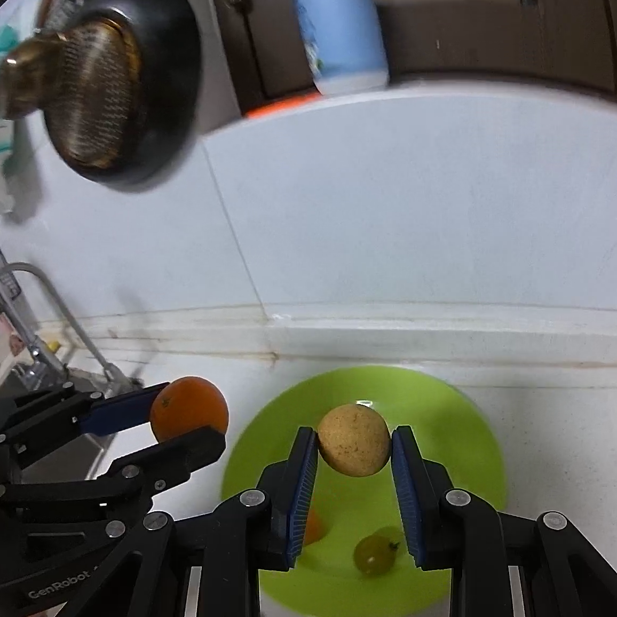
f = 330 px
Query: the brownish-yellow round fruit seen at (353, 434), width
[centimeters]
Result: 2.4 cm
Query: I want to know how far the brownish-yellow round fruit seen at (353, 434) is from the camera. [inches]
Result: 4.3 in
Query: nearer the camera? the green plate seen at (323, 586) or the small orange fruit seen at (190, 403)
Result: The small orange fruit
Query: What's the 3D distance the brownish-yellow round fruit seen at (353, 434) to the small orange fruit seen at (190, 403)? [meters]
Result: 0.080 m
